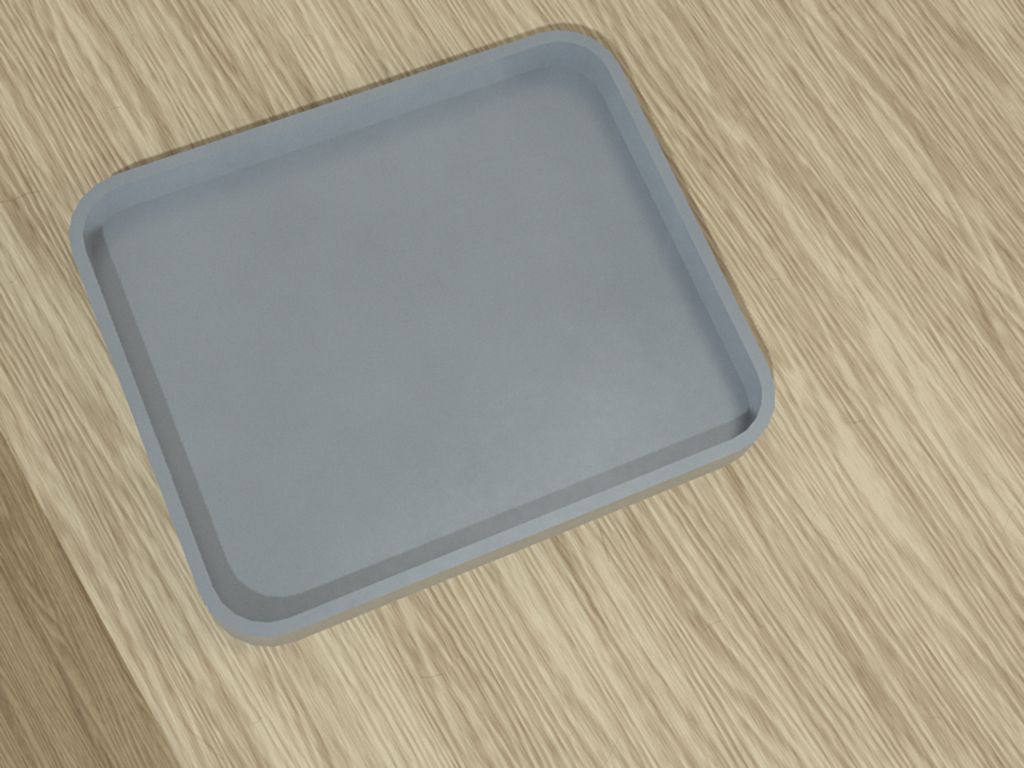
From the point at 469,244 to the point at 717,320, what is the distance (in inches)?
4.30

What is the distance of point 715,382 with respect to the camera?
0.650 metres

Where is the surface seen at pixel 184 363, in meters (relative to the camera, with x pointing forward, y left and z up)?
(0.631, 0.133, 0.008)

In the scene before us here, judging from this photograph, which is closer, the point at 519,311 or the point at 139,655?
the point at 139,655

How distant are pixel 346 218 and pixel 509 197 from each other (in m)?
0.070

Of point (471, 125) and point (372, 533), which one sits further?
point (471, 125)

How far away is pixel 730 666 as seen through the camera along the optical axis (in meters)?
0.616

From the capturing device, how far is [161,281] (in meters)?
0.640

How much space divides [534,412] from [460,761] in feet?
0.468

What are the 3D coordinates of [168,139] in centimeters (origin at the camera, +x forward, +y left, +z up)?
(66.3, 14.7, 10.4)

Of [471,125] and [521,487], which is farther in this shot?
[471,125]

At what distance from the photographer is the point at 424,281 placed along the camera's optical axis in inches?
25.64

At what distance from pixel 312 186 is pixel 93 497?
15.9cm

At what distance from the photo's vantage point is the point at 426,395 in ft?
2.087

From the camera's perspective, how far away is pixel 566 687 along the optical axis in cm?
60.8

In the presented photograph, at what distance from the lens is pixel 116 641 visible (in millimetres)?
598

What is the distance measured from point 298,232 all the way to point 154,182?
0.203 feet

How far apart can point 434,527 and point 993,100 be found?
324 millimetres

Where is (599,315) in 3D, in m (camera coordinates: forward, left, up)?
(0.654, -0.037, 0.029)

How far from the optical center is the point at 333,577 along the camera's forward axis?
0.609m

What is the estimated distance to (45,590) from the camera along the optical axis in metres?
1.501
